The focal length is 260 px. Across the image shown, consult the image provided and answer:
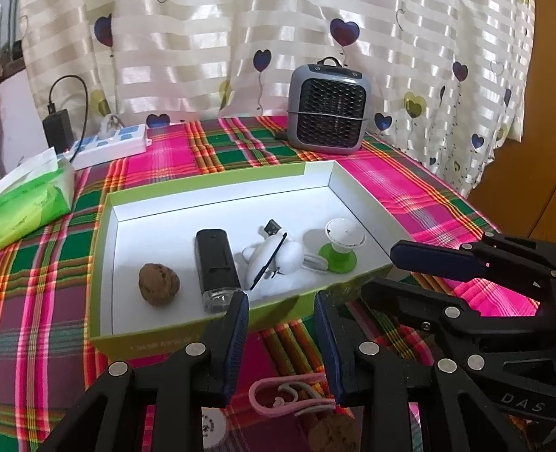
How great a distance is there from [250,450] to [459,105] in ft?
3.161

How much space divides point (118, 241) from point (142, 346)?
0.391 ft

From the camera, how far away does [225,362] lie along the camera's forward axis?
2.85 inches

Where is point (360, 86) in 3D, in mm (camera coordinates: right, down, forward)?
(114, -194, 314)

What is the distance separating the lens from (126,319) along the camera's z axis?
15.4 centimetres

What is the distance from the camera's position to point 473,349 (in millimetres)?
69

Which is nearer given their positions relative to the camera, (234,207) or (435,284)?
(435,284)

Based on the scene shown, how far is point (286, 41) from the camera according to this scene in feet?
1.325

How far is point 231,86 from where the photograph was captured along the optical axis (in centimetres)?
42.9

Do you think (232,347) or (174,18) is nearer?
(232,347)

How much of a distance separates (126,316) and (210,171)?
0.681 feet

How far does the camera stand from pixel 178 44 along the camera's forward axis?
1.116 ft

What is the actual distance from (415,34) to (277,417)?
2.408 ft

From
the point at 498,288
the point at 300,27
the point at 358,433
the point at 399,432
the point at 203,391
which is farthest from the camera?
the point at 300,27

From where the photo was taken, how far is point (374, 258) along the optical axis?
0.730ft

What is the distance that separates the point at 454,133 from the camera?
70.4 cm

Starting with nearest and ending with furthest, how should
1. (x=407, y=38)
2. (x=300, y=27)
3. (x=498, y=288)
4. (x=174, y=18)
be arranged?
(x=498, y=288)
(x=174, y=18)
(x=300, y=27)
(x=407, y=38)

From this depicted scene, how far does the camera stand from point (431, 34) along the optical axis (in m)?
0.431

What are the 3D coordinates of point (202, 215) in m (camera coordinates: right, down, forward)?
(-0.072, -0.010, 0.243)

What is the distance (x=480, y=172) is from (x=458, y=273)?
895 mm

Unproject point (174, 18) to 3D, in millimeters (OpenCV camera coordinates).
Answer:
(-171, -341, 304)

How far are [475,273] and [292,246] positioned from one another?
0.127 m

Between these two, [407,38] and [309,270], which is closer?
[309,270]
